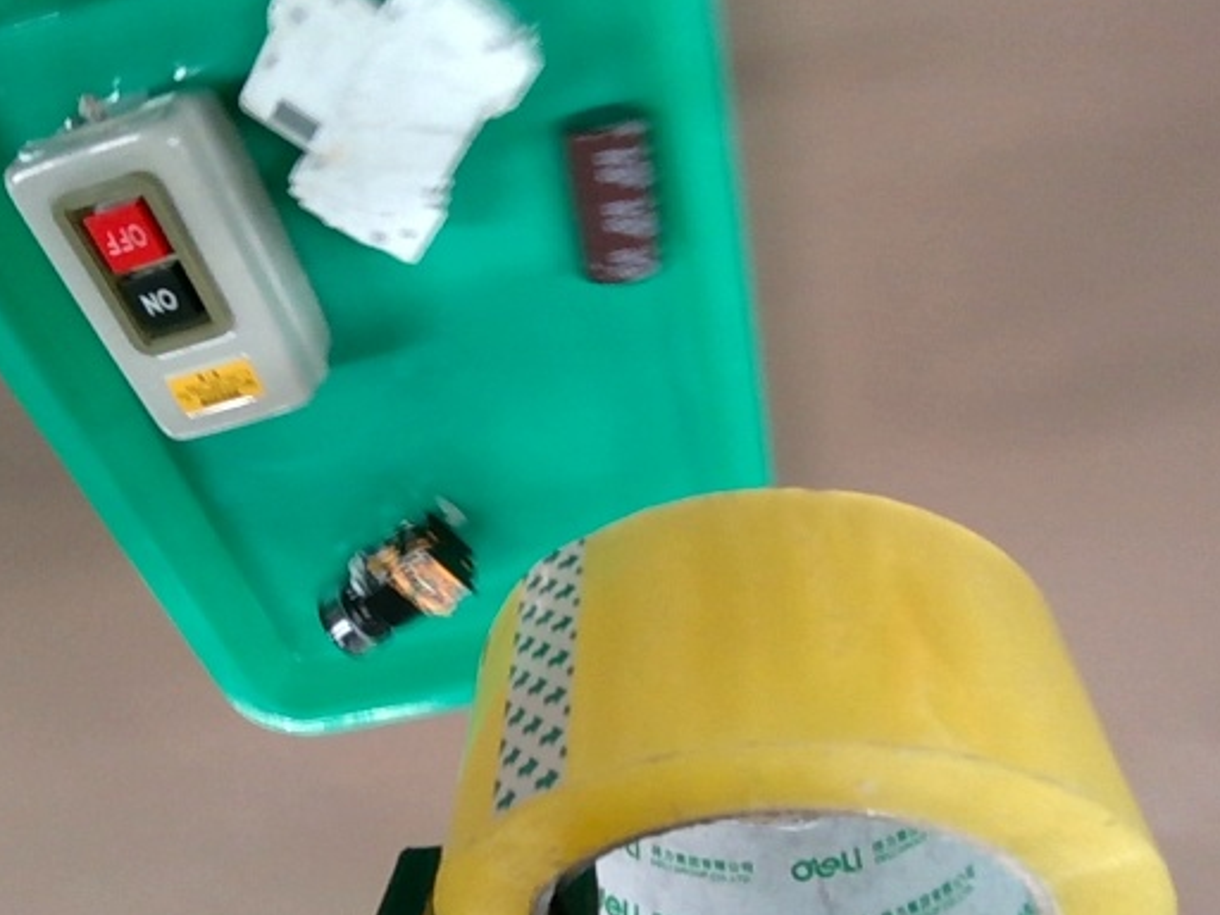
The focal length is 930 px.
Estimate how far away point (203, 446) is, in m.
0.382
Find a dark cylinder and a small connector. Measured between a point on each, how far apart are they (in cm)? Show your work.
Dark cylinder: pixel (611, 196), depth ≈ 29.5 cm
Small connector: pixel (401, 582), depth ≈ 39.7 cm
Gap across the image ≈ 15.2 cm
Depth gap = 39.7 − 29.5 = 10.2 cm
Distance = √(gap across the image² + depth gap²) = √(15.2² + 10.2²) = 18.3 cm
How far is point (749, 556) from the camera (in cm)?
12.8
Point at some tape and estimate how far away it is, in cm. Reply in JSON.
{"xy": [811, 685], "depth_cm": 11.1}
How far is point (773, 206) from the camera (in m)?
0.325
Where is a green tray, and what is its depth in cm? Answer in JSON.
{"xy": [501, 375], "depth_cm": 36.5}
